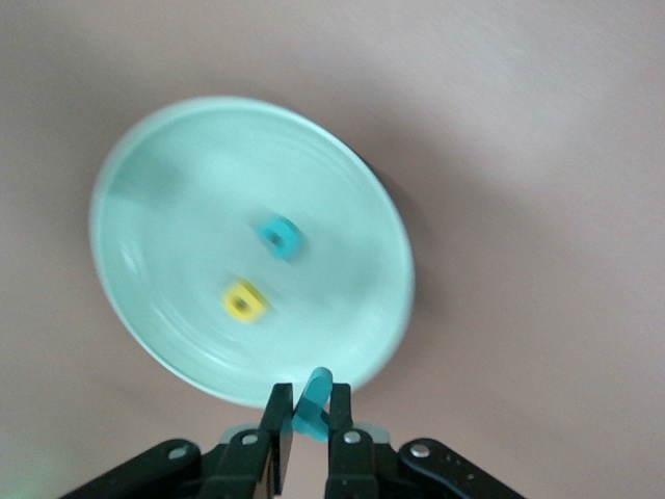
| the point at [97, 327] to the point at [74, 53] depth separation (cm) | 7.5 |
